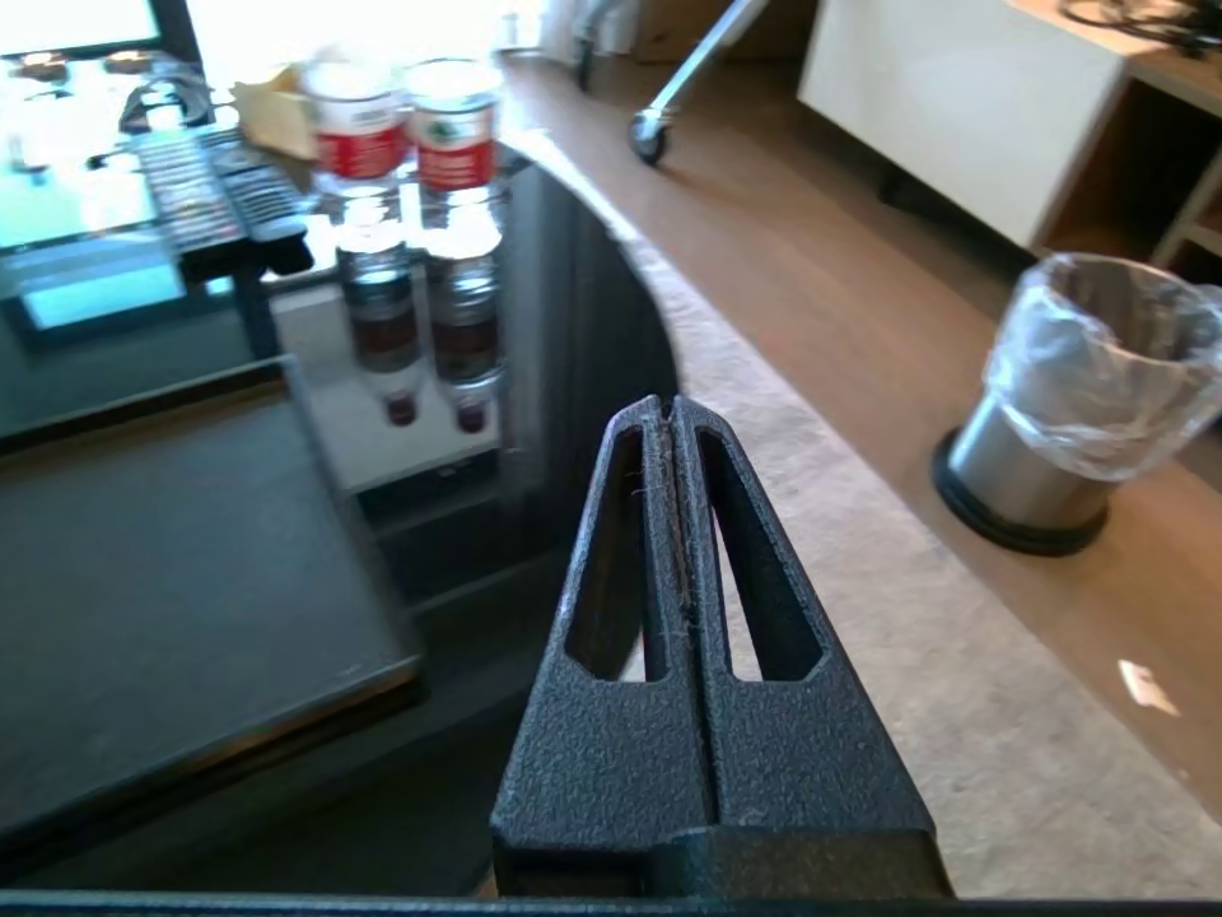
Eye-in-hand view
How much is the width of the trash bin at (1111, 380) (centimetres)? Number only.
22.7
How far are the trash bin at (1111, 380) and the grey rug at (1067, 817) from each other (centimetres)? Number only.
44.7
